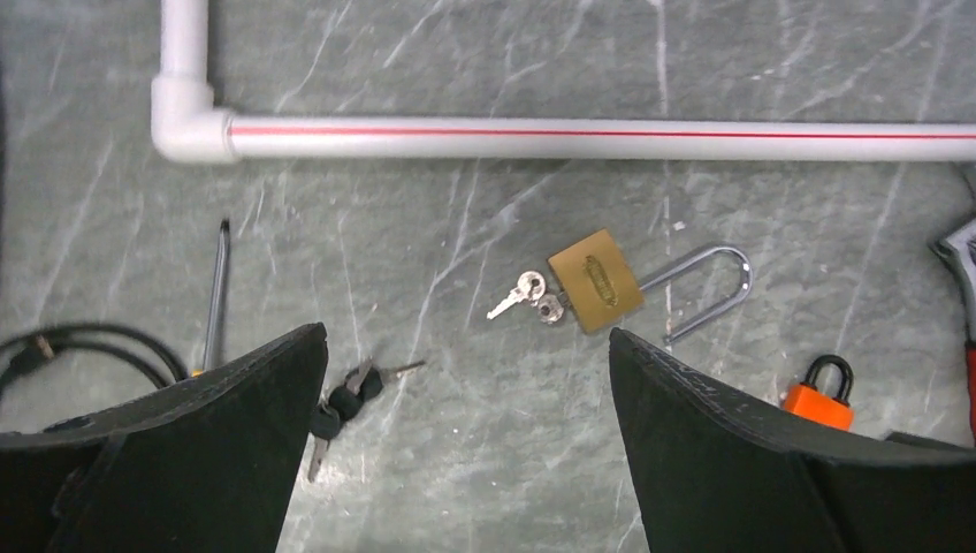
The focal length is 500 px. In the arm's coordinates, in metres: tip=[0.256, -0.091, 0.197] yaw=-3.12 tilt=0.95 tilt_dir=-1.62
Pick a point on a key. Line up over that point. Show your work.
Key: pixel (526, 293)
Spot straight below the gripper: (451, 322)
Error right in the image ≈ 0.050 m
Error up in the image ≈ 0.021 m
Image right, in the arm's axes = (cos(yaw), sin(yaw)) = (cos(-3.12), sin(-3.12)) = (-1.000, -0.022)
Image up, in the arm's axes = (-sin(yaw), cos(yaw)) = (0.022, -1.000)
Move = error right * image right + error up * image up = 0.050 * (-1.000, -0.022) + 0.021 * (0.022, -1.000) = (-0.050, -0.022) m
Goal = tip + move = (0.256, -0.091) + (-0.050, -0.022) = (0.206, -0.113) m
Length of the move = sqrt((-0.050)^2 + (-0.022)^2) = 0.055 m
Lined up before moving (within 0.02 m)? 0.055 >= 0.02, so no
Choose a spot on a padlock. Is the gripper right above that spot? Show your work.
Padlock: pixel (822, 408)
Spot straight below the gripper: (451, 322)
Error right in the image ≈ 0.249 m
Error up in the image ≈ -0.055 m
Image right, in the arm's axes = (cos(yaw), sin(yaw)) = (cos(-3.12), sin(-3.12)) = (-1.000, -0.022)
Image up, in the arm's axes = (-sin(yaw), cos(yaw)) = (0.022, -1.000)
Move = error right * image right + error up * image up = 0.249 * (-1.000, -0.022) + (-0.055) * (0.022, -1.000) = (-0.250, 0.050) m
Goal = tip + move = (0.256, -0.091) + (-0.250, 0.050) = (0.006, -0.041) m
Length of the move = sqrt((-0.250)^2 + 0.050^2) = 0.255 m
Lined up (within 0.02 m)? 0.255 >= 0.02, so no
